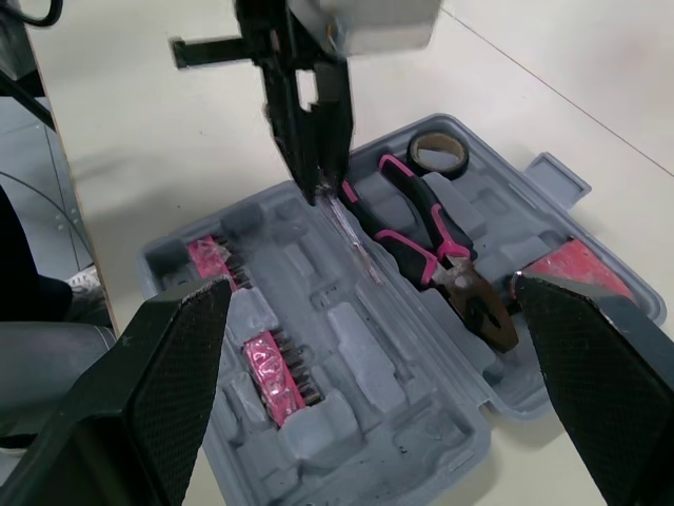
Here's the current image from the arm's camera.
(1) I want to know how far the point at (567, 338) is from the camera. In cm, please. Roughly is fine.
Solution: The depth is 8 cm.
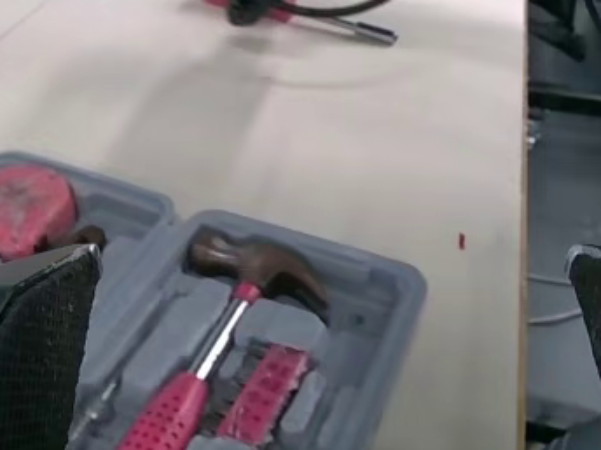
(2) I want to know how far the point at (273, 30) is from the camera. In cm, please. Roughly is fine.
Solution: The depth is 52 cm.
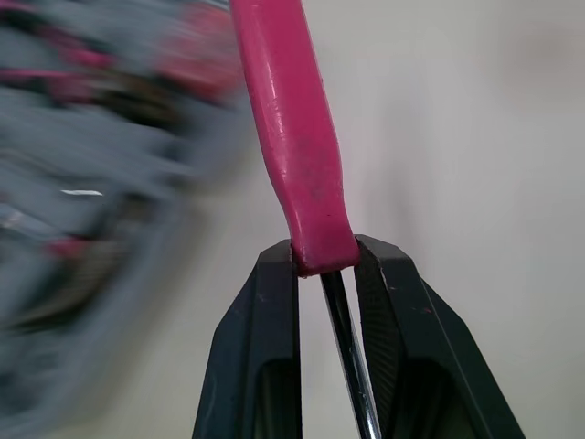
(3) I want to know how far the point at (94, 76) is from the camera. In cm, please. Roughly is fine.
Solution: The depth is 20 cm.
